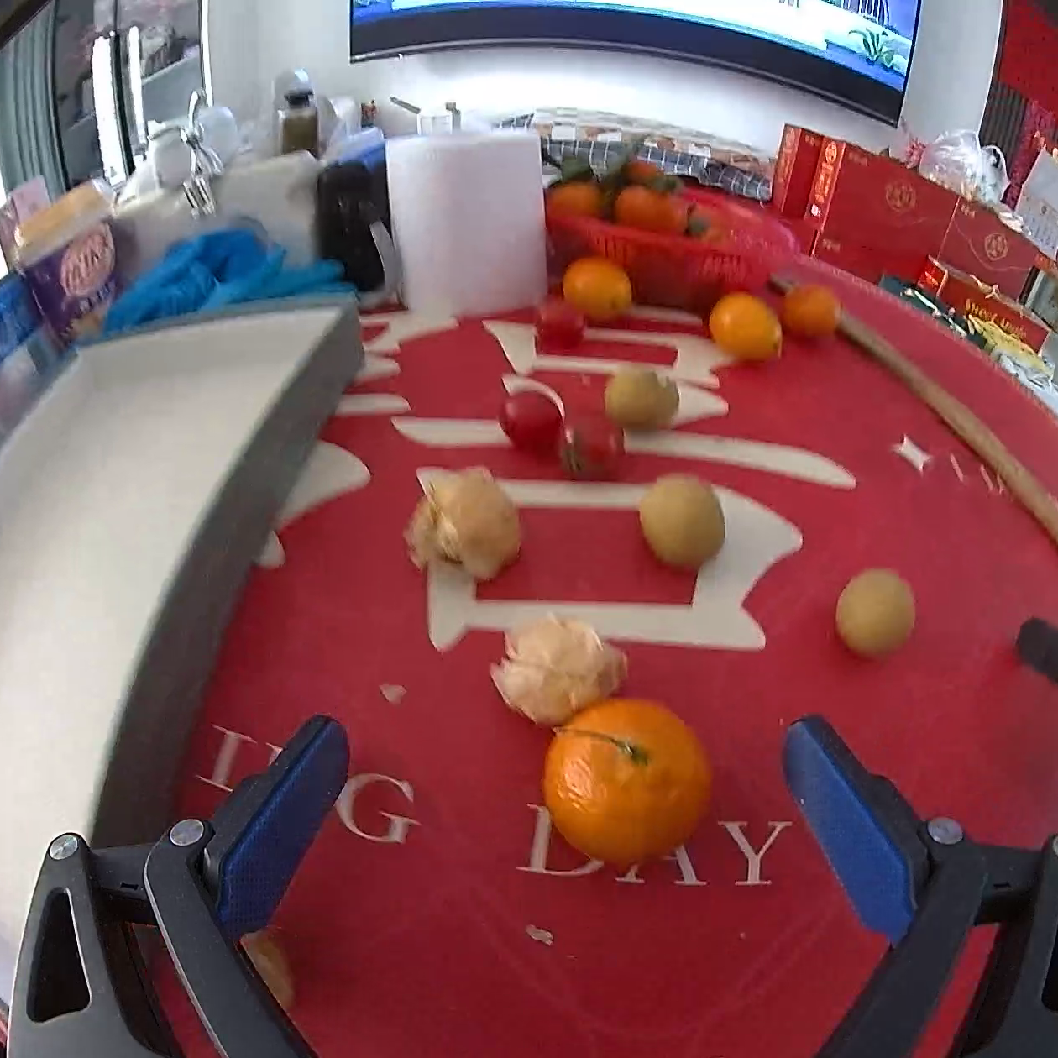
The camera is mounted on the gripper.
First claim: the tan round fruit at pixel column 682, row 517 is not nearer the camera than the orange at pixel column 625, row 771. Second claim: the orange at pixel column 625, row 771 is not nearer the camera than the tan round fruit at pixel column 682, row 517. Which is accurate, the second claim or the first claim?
the first claim
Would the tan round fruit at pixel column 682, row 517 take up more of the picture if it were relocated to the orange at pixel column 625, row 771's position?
yes
